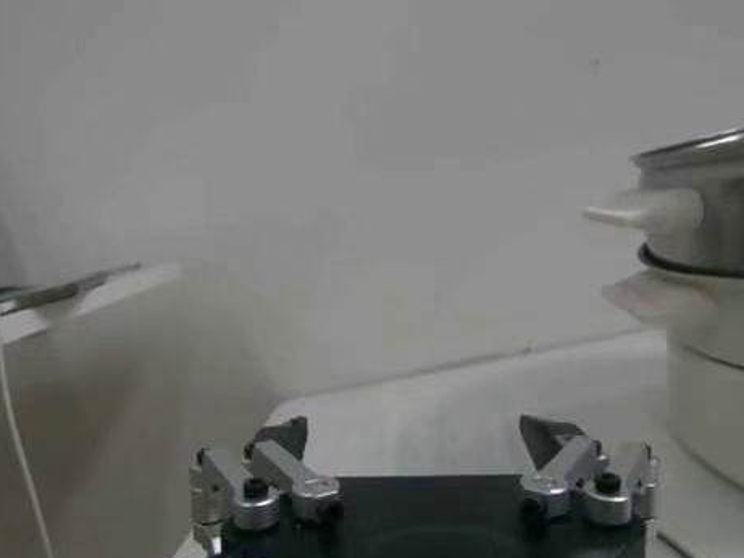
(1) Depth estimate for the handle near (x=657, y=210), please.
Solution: roughly 30.4 cm
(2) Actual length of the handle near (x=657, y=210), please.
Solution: roughly 7.0 cm
